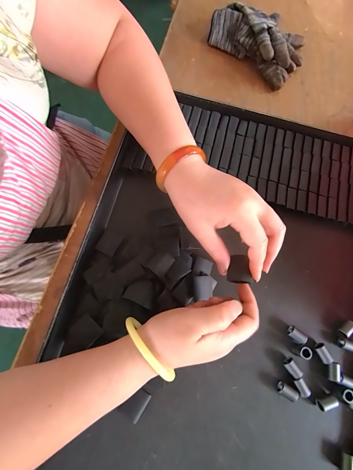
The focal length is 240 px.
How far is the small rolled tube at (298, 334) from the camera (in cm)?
29.6
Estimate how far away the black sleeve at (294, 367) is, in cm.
28.4
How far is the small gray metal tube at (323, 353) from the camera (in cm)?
29.1
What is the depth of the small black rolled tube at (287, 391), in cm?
27.8
